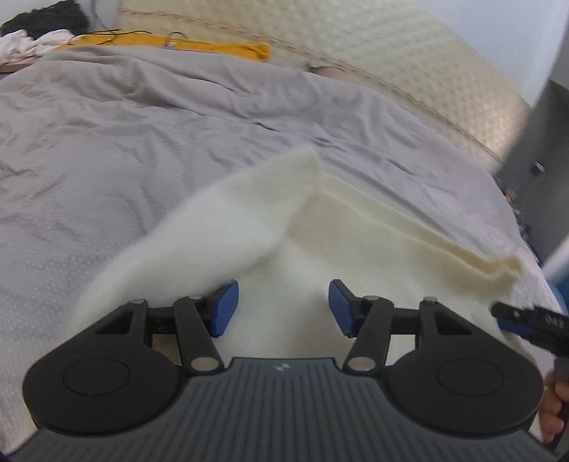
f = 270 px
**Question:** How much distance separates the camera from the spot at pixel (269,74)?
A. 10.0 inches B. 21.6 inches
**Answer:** B. 21.6 inches

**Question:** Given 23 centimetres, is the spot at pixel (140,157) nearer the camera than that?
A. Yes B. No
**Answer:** B. No

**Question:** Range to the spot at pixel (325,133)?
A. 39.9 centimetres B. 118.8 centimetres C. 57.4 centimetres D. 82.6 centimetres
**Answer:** C. 57.4 centimetres

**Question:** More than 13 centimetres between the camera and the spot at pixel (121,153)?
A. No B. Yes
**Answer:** B. Yes

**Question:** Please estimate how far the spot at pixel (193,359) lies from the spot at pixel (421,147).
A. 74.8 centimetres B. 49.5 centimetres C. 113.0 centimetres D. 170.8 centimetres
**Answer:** A. 74.8 centimetres

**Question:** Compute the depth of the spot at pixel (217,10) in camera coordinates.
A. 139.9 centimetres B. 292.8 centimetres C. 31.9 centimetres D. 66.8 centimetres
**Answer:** D. 66.8 centimetres

